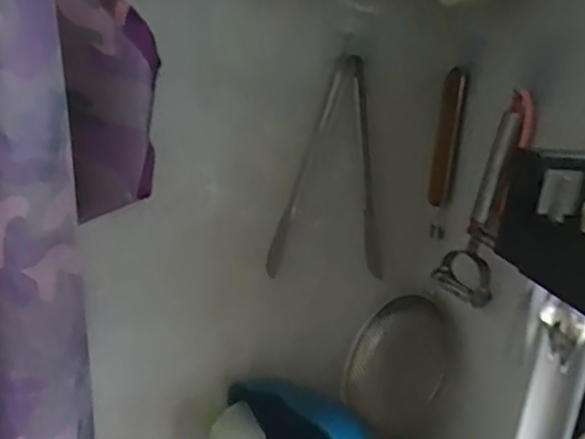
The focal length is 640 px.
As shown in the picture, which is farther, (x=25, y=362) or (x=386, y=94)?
(x=386, y=94)

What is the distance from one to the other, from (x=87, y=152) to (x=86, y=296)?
137mm

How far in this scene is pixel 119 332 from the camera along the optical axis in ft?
2.172

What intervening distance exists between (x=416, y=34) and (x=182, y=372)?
0.455 m

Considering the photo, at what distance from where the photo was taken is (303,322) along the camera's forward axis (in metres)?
0.846

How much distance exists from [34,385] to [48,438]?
5.6 cm

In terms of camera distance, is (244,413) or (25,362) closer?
(25,362)

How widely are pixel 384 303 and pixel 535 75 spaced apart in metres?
0.310

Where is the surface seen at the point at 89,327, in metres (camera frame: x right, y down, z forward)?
(-0.204, 0.108, 0.632)

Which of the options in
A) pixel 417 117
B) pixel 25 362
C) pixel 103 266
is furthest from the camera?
pixel 417 117

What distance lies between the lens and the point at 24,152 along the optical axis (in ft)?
1.821

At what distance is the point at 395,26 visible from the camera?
2.043 ft

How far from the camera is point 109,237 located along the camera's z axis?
23.29 inches

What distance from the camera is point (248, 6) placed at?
778 millimetres

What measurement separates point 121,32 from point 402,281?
403mm

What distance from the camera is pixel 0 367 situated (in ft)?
1.754

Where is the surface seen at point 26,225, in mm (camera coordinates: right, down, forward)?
(-227, 5, 535)

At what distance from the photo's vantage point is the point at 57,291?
0.558 metres

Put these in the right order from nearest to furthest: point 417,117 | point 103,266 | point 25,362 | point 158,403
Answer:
point 25,362 → point 103,266 → point 417,117 → point 158,403

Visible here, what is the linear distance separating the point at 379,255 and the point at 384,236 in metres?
0.026

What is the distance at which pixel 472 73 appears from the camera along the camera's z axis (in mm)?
640

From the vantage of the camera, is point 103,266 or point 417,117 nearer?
point 103,266

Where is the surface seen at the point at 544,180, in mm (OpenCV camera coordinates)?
(170, -26, 436)
